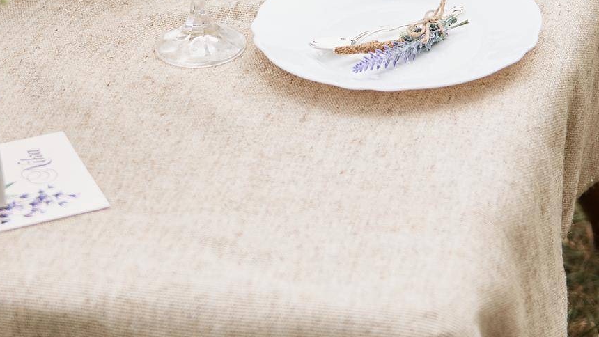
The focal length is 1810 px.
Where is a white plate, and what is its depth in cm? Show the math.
Location: (398, 5)
Opposite edges: (252, 25), (540, 21)
Apparent size = √((540 - 252)² + (25 - 21)²) = 288 px
Real size ≈ 20.5 cm
Distance from the camera = focal length × real size / apparent size = 1810 × 20.5 / 288 = 128.8 cm
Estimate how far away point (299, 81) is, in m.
1.26
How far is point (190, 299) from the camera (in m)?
1.09
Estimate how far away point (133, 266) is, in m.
1.11
